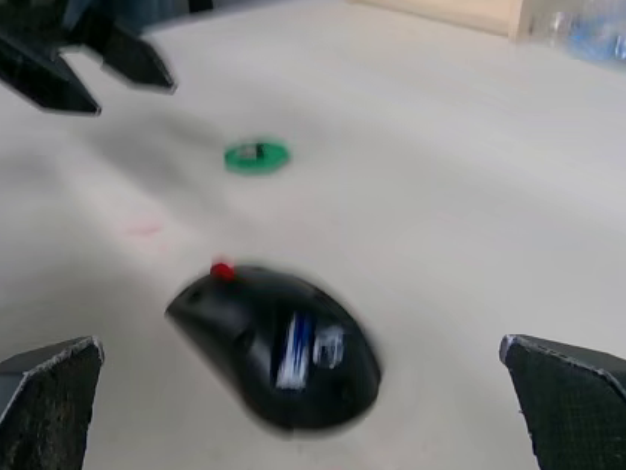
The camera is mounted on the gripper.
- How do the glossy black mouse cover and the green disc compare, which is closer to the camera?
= glossy black mouse cover
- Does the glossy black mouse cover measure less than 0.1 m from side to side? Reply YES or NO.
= YES.
